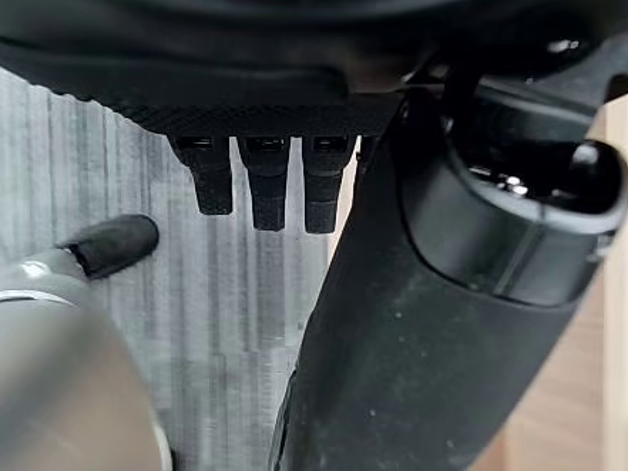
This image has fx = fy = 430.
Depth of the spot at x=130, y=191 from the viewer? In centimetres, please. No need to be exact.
61
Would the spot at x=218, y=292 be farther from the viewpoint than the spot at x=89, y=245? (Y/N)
Y
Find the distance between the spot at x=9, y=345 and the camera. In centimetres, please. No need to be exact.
13
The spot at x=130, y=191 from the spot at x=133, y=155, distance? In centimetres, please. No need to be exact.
5
